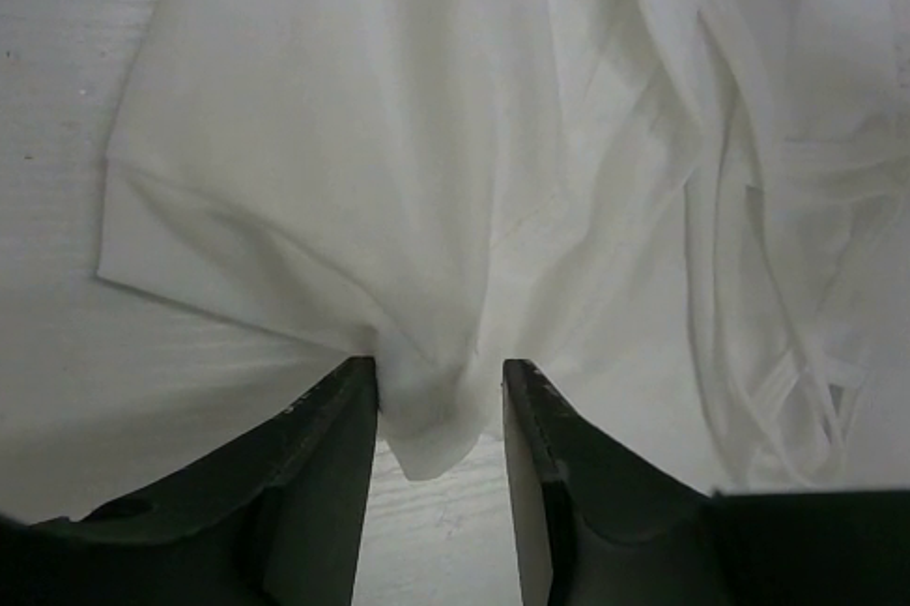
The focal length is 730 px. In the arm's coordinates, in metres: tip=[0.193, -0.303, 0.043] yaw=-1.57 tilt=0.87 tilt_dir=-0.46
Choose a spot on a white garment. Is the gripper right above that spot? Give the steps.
White garment: at (441, 70)
Going straight down, the gripper lands at: (391, 354)
Offset right in the picture ~ 0.013 m
Offset up in the picture ~ 0.066 m
Picture right, in the arm's axes = (cos(yaw), sin(yaw)) = (cos(-1.57), sin(-1.57)) = (0.001, -1.000)
Picture up, in the arm's axes = (-sin(yaw), cos(yaw)) = (1.000, 0.001)
Move = offset right * picture right + offset up * picture up = 0.013 * (0.001, -1.000) + 0.066 * (1.000, 0.001) = (0.066, -0.013) m
Goal = tip + move = (0.193, -0.303) + (0.066, -0.013) = (0.259, -0.316) m
Length of the move = sqrt(0.066**2 + (-0.013)**2) = 0.067 m
Lined up (within 0.02 m)? 0.067 >= 0.02, so no
